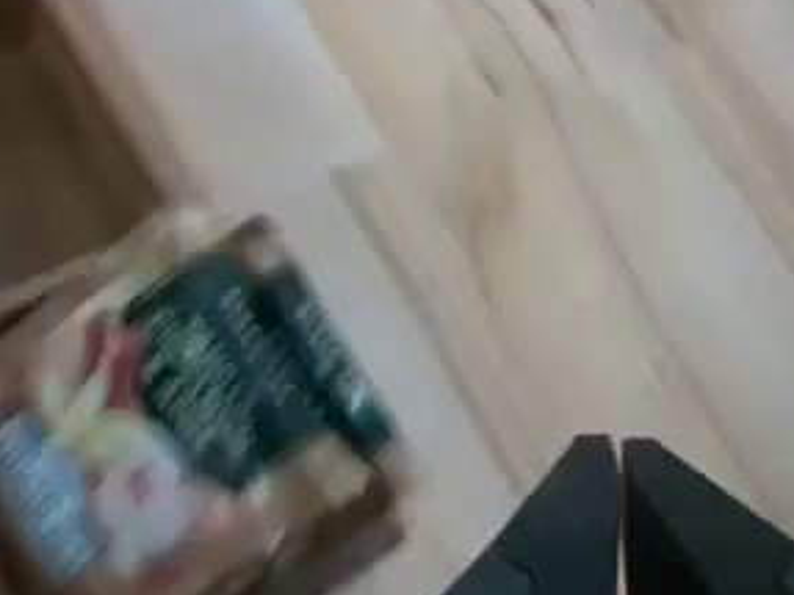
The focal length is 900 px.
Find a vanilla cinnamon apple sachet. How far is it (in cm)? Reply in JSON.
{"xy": [161, 430], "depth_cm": 16.7}
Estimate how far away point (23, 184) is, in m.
0.223
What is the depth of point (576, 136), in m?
0.304
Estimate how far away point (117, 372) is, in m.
0.170
